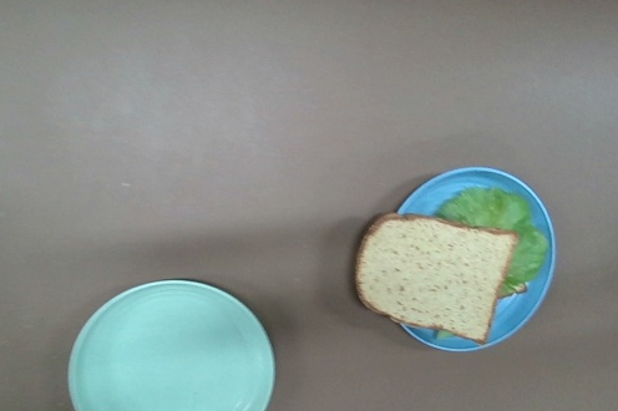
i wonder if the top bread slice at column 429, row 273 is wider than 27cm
nope

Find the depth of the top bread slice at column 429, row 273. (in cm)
The top bread slice at column 429, row 273 sits about 47.8cm away.

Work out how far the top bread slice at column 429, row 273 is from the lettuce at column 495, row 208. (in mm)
roughly 106mm

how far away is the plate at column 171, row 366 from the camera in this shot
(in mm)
The camera is 498mm from the plate at column 171, row 366.

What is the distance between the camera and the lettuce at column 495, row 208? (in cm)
Close to 50.4cm.

